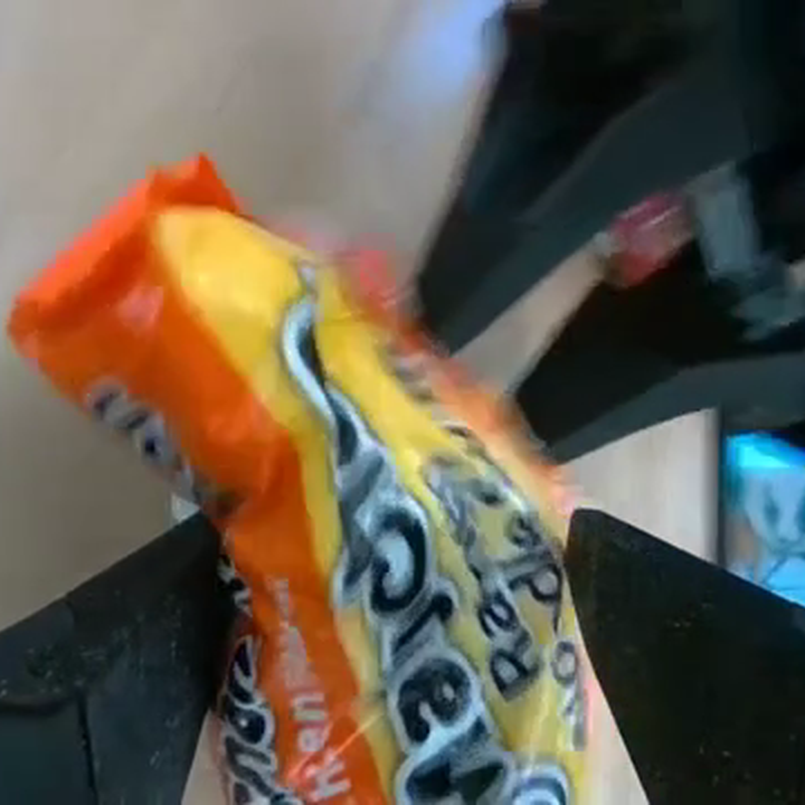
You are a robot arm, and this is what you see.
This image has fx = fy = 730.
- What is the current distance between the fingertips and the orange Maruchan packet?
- 2.7cm.
